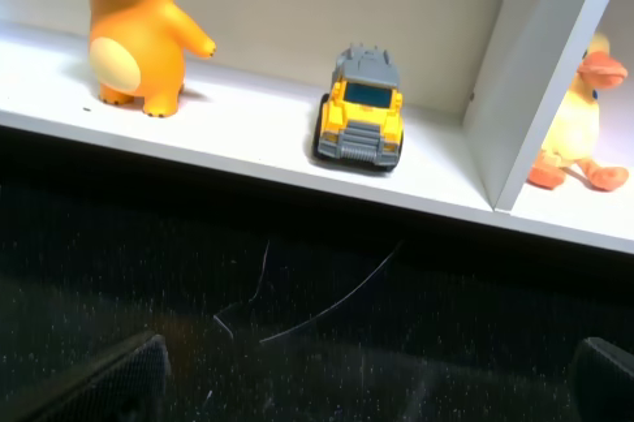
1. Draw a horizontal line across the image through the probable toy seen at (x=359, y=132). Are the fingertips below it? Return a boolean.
true
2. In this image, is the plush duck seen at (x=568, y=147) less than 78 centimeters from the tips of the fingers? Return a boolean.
true
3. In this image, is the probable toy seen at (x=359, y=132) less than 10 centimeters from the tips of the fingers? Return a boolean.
false
